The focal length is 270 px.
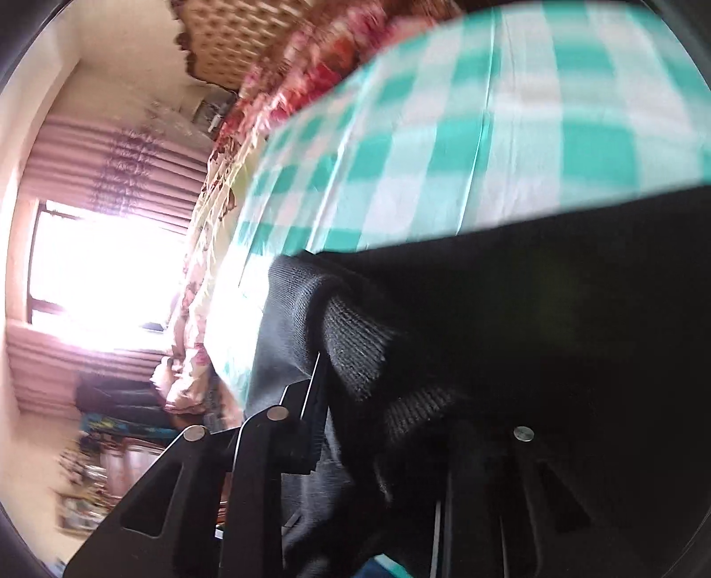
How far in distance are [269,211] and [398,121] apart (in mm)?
281

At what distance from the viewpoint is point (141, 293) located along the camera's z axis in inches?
85.10

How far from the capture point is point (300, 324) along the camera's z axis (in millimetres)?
119

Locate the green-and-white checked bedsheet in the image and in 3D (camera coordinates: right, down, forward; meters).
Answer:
(511, 133), at (0.116, -0.122, 0.156)

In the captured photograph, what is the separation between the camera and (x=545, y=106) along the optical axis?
0.439 feet

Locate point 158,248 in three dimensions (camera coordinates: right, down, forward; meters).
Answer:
(-1.955, -0.464, 2.152)

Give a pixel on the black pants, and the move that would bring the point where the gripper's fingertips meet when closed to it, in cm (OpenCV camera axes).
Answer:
[556, 288], offset (9.8, -4.0, -1.8)

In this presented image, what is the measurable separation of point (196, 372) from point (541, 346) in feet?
3.370

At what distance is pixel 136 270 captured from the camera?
2061 millimetres

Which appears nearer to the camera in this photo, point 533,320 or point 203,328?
point 533,320

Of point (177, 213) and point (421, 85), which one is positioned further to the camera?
point (177, 213)

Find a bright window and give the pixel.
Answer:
[102,276]

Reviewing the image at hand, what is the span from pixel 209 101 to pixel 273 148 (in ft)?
7.490

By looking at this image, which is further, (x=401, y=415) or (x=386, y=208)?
(x=386, y=208)

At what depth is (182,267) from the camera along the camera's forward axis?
49.36 inches

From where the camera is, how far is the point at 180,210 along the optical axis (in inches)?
83.98

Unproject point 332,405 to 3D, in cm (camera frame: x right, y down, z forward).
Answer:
(-1.0, 4.2, 9.9)

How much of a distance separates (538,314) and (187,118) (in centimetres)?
296.1

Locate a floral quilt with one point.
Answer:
(320, 57)

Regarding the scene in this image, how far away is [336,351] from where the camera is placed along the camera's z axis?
106mm

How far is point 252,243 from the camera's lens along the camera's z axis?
0.468 m
